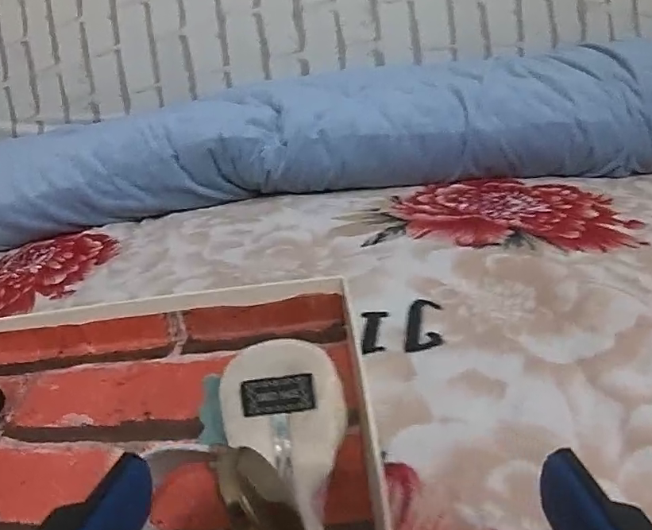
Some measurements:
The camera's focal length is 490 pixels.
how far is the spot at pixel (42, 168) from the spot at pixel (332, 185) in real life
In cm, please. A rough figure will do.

45

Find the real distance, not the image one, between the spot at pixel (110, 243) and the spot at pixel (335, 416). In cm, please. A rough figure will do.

49

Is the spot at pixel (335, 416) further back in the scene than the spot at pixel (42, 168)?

No.

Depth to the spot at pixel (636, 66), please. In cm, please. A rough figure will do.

60

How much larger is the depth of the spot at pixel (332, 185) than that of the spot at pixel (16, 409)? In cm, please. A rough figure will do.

37

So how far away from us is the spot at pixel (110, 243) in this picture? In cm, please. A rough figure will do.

59

